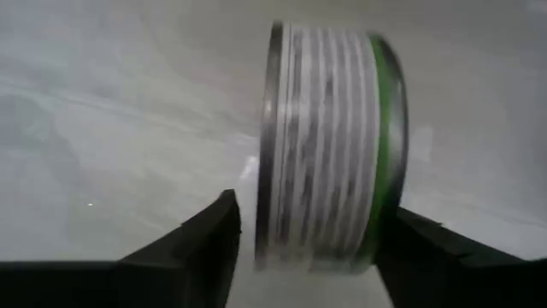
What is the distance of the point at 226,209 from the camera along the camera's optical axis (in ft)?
0.29

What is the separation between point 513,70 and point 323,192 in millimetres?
167

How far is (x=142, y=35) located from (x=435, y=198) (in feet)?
0.62

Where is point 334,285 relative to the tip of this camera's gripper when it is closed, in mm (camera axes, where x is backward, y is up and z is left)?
(-19, -42, -16)

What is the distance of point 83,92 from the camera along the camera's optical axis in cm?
15.4

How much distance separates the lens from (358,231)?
7.9 cm

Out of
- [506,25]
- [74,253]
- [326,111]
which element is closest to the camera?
[326,111]

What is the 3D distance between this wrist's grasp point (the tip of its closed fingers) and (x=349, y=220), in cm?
3.3

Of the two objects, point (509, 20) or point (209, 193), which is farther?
point (509, 20)

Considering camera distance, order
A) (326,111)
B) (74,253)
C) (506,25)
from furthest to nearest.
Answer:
1. (506,25)
2. (74,253)
3. (326,111)

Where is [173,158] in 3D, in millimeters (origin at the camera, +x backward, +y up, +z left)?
(-144, -2, 54)

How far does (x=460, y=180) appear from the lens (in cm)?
14.3

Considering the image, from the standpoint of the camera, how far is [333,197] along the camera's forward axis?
7.5 cm

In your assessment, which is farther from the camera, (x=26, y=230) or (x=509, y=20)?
(x=509, y=20)

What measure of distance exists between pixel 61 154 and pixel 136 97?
4.8 cm

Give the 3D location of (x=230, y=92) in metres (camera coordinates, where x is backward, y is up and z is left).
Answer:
(-0.155, 0.035, 0.026)

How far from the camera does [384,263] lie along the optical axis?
3.40 inches

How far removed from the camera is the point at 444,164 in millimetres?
145

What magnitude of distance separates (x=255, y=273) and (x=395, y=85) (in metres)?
0.10

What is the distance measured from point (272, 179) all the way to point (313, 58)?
0.115 ft

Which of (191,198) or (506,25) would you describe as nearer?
(191,198)

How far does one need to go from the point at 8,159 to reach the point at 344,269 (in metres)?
0.17

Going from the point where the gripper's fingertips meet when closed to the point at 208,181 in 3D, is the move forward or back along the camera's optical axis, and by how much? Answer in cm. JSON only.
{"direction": "forward", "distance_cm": 3.2}

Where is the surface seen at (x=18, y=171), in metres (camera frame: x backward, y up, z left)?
(-0.141, -0.008, 0.133)

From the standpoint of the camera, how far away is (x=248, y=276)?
129mm

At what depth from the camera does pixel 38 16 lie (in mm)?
167

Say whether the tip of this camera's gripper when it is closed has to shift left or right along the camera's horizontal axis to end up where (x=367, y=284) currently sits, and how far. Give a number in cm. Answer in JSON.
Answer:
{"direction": "right", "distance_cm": 3.2}
